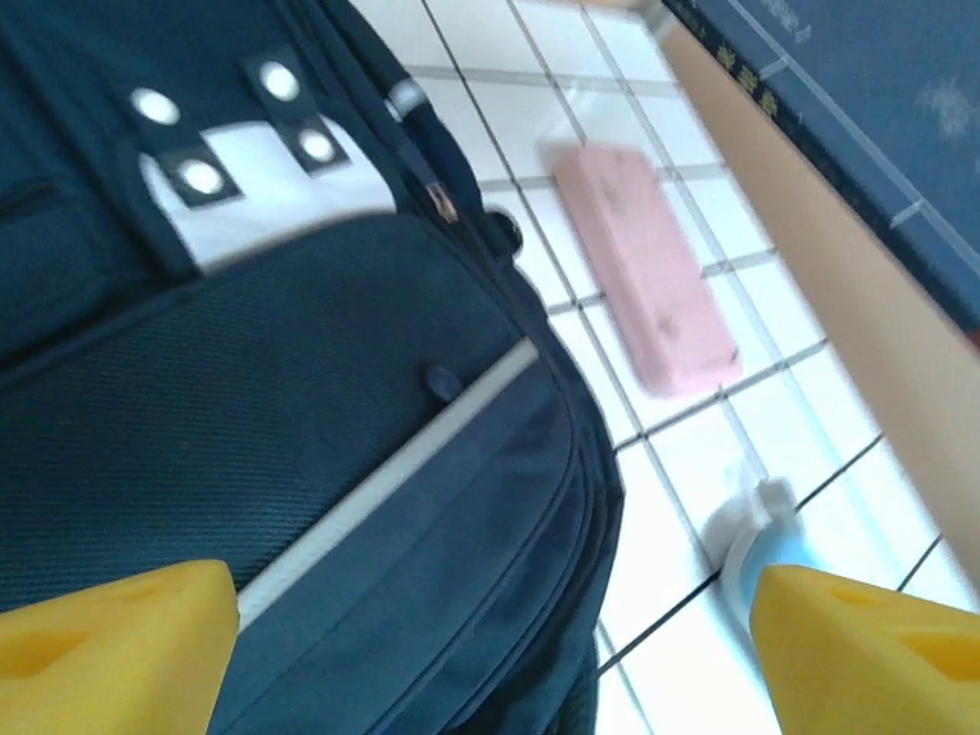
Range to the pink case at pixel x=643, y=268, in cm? Estimated at 42.6 cm.
